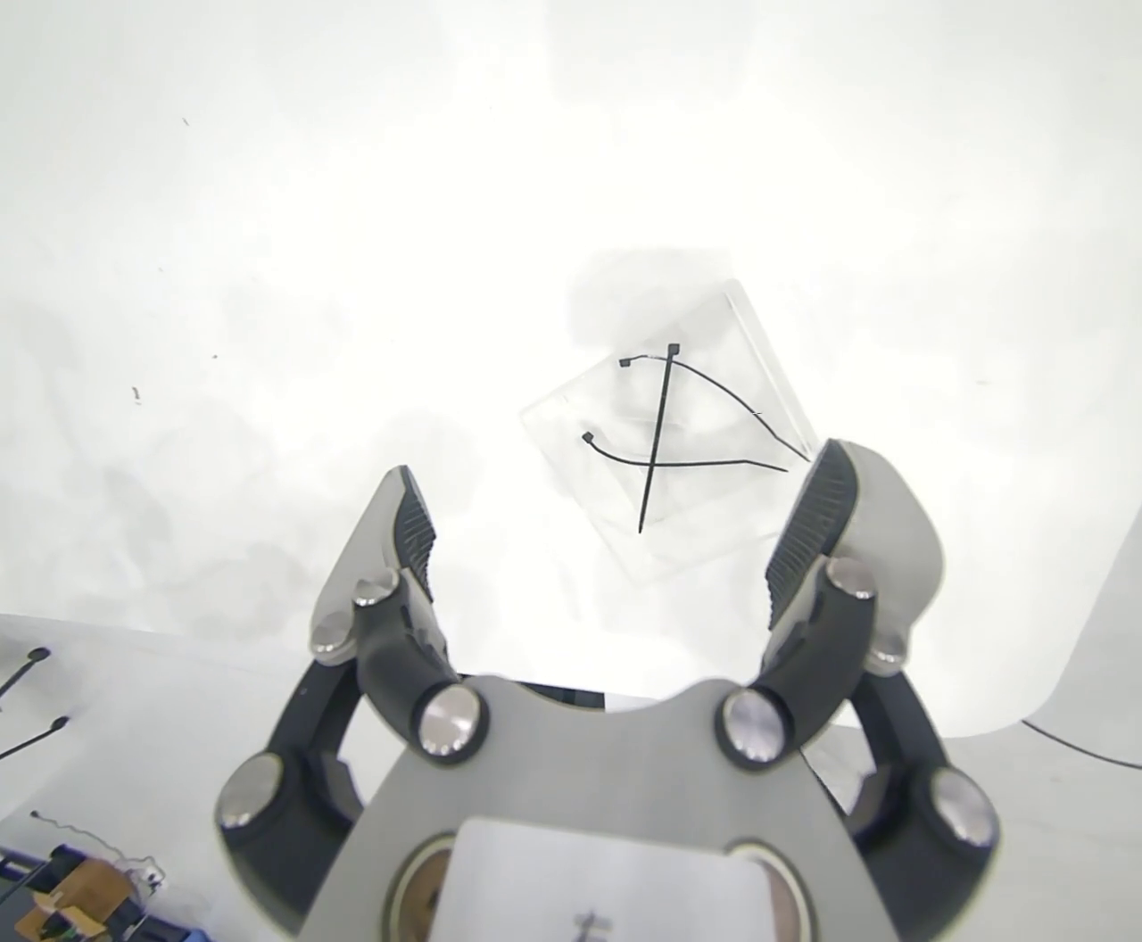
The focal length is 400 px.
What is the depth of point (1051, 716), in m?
0.914
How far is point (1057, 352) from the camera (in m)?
0.148
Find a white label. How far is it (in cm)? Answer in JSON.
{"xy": [517, 881], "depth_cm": 4.6}
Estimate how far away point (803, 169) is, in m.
0.144
